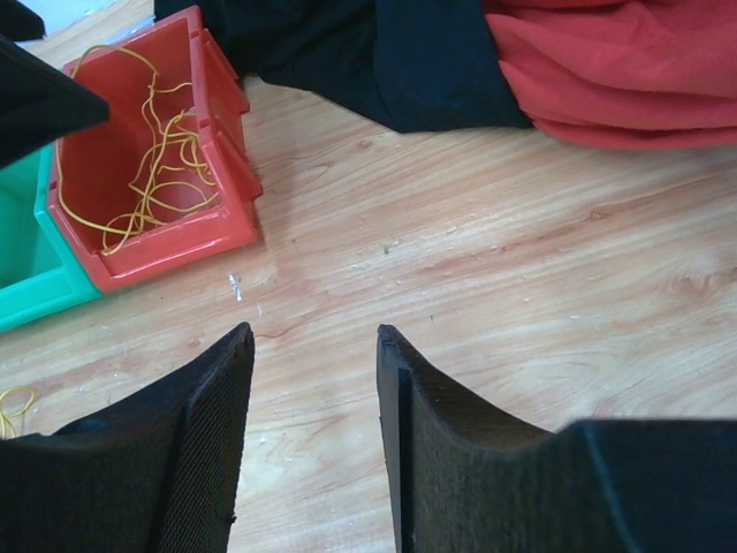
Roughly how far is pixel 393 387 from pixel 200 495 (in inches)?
1.59

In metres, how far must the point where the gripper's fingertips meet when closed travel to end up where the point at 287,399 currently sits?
0.16

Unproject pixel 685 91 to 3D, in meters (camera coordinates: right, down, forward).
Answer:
(0.119, -0.069, 0.192)

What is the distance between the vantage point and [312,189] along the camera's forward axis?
1.159 ft

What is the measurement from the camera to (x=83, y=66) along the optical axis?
1.187 ft

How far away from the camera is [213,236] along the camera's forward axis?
318 mm

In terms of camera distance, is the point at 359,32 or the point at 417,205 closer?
the point at 417,205

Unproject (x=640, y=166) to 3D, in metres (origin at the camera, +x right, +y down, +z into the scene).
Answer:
(0.157, -0.064, 0.296)

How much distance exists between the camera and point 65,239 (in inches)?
12.30

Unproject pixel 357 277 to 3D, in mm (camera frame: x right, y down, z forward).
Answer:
(-8, 0, 316)

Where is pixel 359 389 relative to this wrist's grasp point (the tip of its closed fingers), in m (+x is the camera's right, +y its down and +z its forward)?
(0.010, 0.047, 0.137)

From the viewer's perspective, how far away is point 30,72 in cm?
21.2

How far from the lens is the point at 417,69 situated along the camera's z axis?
30.7 centimetres

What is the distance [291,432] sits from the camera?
286 mm

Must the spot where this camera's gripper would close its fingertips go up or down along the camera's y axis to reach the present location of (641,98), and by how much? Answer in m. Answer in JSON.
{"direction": "up", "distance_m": 0.094}

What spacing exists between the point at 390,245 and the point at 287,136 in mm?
134

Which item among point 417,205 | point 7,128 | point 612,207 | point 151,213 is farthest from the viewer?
point 151,213

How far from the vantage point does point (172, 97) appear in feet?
1.33

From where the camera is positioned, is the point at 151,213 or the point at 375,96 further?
the point at 151,213

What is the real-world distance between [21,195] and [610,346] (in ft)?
1.61

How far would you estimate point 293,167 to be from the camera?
36.6 centimetres

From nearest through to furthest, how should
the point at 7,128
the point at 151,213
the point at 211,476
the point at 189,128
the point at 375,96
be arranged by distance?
the point at 211,476 < the point at 7,128 < the point at 375,96 < the point at 151,213 < the point at 189,128

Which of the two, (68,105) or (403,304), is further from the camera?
(403,304)

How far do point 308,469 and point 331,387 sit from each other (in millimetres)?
47

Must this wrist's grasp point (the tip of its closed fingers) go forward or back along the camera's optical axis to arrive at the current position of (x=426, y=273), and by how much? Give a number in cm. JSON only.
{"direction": "forward", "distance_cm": 15.6}

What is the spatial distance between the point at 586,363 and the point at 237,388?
206mm

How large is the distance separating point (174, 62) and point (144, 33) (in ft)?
0.10
